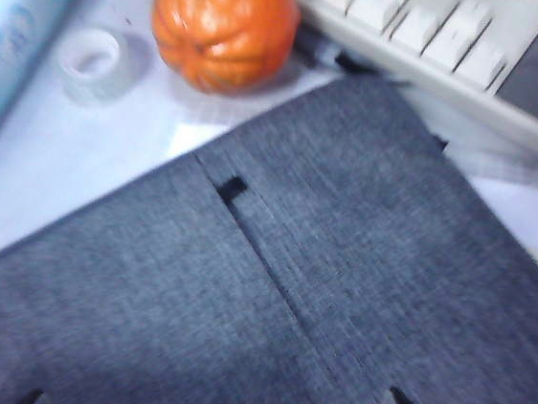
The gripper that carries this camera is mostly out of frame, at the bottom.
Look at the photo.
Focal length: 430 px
The planar move that aligns the end effector with the keyboard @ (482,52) is 11.9 cm right and 4.1 cm up.
The approach depth from the fingertips to the keyboard is about 17.4 cm.
